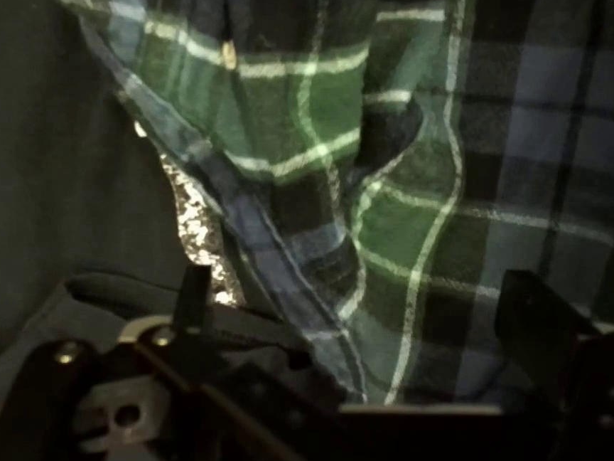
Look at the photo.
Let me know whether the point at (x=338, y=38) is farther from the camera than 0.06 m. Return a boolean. True
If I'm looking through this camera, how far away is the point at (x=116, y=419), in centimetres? 10.9
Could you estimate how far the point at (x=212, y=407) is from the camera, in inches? 3.5
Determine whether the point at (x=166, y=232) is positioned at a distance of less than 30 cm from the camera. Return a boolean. True
